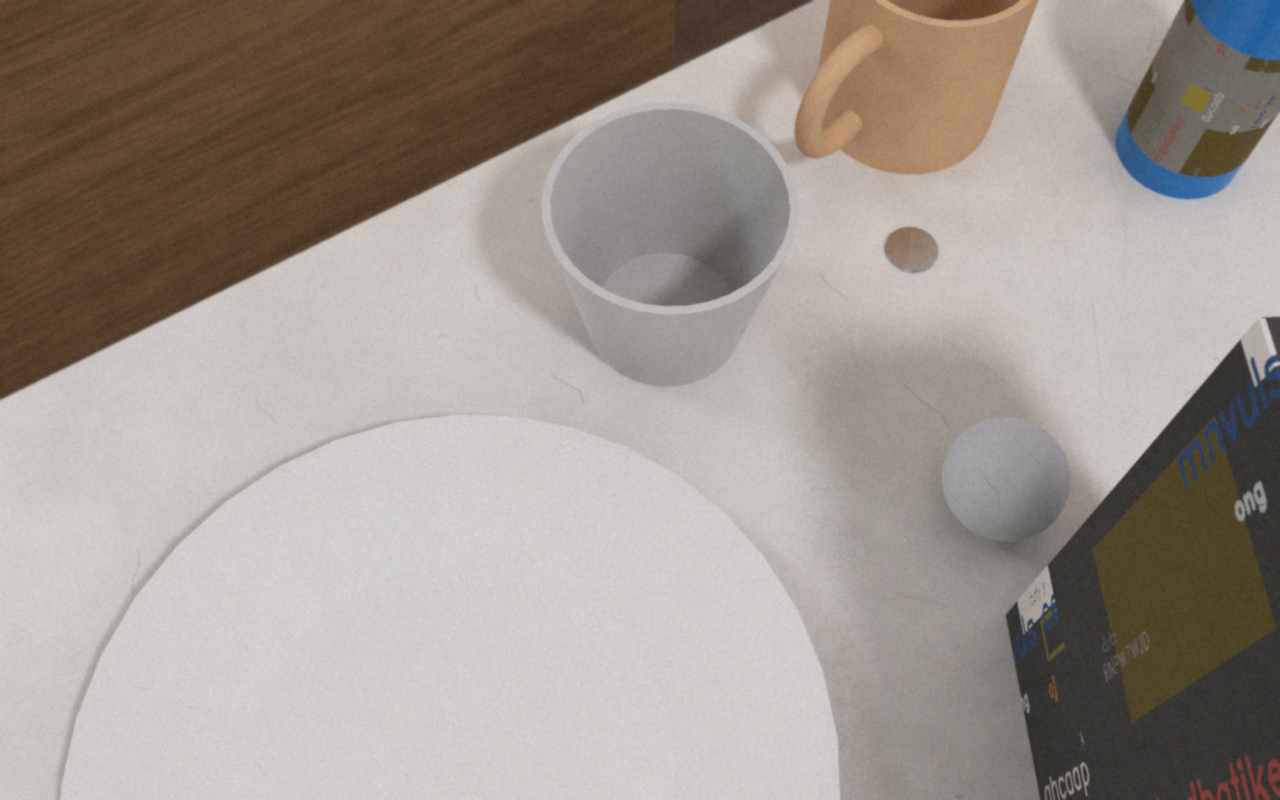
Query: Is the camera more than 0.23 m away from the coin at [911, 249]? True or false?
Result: True.
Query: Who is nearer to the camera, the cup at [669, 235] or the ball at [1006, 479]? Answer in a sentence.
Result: From the camera's viewpoint, the closer of the cup at [669, 235] and the ball at [1006, 479] is the ball.
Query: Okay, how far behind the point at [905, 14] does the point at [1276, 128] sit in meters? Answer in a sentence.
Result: From the viewpoint, the point at [1276, 128] is farther than the point at [905, 14] by approximately 0.085 m.
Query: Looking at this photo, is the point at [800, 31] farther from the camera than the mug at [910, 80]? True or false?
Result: True.
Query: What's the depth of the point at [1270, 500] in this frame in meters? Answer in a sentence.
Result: Judging by eye, the point at [1270, 500] is 0.262 m from the camera.
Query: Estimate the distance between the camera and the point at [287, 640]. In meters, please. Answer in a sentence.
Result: Measured from the camera, the point at [287, 640] is 0.434 m away.
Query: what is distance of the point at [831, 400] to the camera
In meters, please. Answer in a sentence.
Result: From the lens, the point at [831, 400] is about 0.482 m away.
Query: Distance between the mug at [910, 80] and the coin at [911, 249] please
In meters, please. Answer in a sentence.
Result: The mug at [910, 80] and the coin at [911, 249] are 0.067 m apart.
